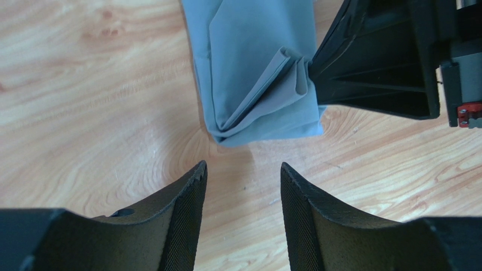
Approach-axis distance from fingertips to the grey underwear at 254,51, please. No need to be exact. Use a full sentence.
Depth-wise, along the approach, the grey underwear at 254,51 lies in front of the fingers by 7 centimeters.
